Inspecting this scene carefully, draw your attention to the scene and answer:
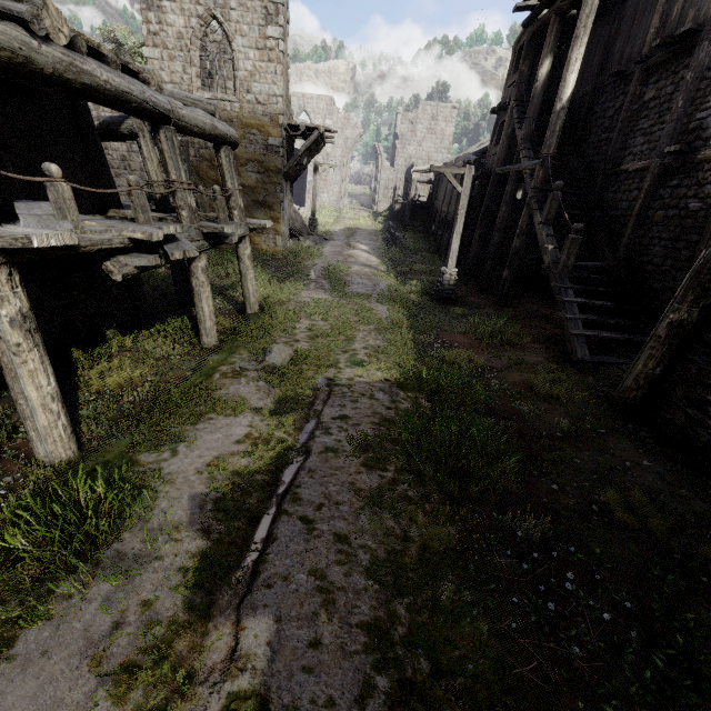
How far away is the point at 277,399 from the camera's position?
6.23 meters

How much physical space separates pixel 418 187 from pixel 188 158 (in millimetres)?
30088

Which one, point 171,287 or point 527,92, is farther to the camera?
point 527,92

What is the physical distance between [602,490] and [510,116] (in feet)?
54.2

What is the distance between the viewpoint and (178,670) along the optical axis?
265 centimetres

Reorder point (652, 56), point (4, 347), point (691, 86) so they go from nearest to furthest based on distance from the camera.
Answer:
point (4, 347) → point (691, 86) → point (652, 56)

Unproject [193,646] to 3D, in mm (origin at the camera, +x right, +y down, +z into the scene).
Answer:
(-1274, 2290, 2803)

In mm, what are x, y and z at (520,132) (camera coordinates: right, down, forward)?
(6580, -8884, 14180)

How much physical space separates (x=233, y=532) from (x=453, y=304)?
38.2ft

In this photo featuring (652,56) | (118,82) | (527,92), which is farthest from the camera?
(527,92)

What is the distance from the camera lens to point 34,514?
149 inches

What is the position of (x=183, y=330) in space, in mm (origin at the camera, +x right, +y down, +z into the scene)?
(-4323, -630, 8953)

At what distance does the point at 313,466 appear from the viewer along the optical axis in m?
4.83

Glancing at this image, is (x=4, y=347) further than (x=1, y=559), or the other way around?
(x=4, y=347)

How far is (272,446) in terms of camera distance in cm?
514

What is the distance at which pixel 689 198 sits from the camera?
8.76 m

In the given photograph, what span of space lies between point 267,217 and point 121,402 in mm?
14961

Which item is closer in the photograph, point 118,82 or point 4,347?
point 4,347

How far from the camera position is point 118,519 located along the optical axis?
3750mm

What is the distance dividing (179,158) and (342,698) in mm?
8612

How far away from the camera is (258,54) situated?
52.7 feet

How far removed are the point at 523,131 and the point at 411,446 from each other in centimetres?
1433

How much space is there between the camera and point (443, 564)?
12.0 feet
